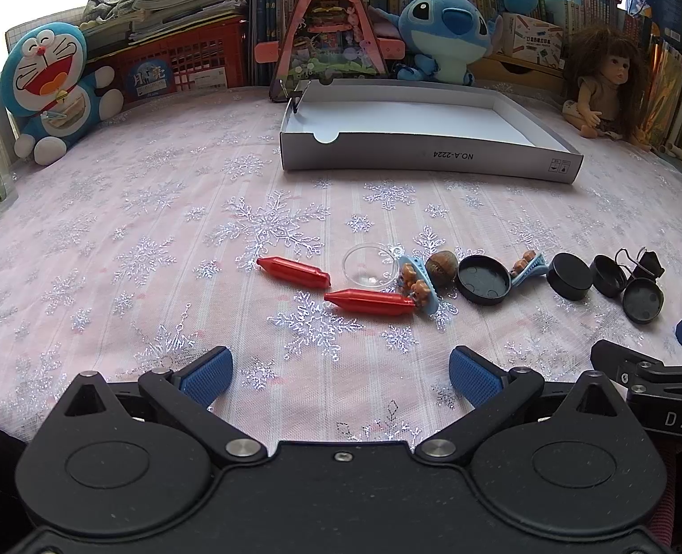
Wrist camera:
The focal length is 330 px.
line length the red crate @ column 184, row 67 to the spot at pixel column 483, row 81 (metres): 0.55
lens-to-empty white shallow box @ column 427, row 156 distance (metres): 0.27
the spot at pixel column 610, row 280 ↔ the empty white shallow box @ column 427, row 156 distance (metres): 0.18
nearest to cam (the spot at pixel column 233, row 441|the red crate @ column 184, row 67): spot at pixel column 233, row 441
closer: the spot at pixel column 322, row 477 or the spot at pixel column 277, row 383: spot at pixel column 322, row 477
the spot at pixel column 483, row 81 or the spot at pixel column 610, row 280 in front: spot at pixel column 610, row 280
range to the spot at pixel column 143, row 72 (metres): 0.46
